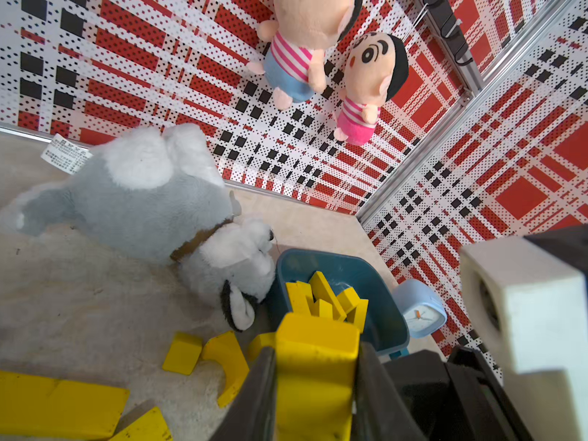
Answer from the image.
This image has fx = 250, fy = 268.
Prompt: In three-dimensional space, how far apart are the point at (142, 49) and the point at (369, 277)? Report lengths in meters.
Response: ~0.507 m

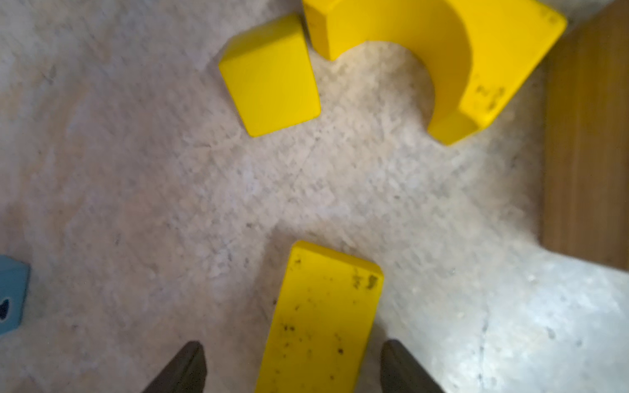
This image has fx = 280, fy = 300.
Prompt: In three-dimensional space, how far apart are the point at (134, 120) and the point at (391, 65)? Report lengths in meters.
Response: ~0.103 m

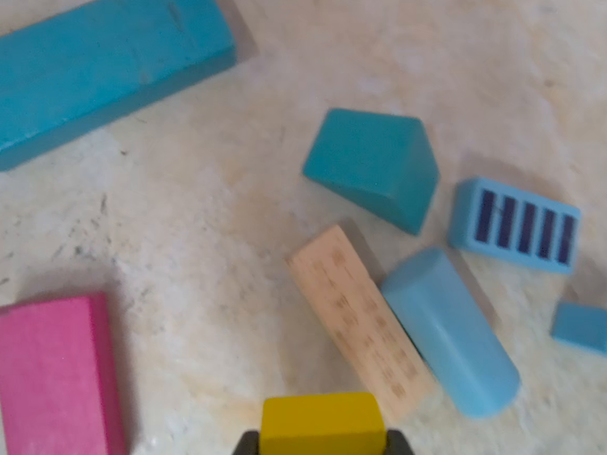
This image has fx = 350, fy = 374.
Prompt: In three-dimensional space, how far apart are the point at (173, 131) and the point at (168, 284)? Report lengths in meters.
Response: ~0.053 m

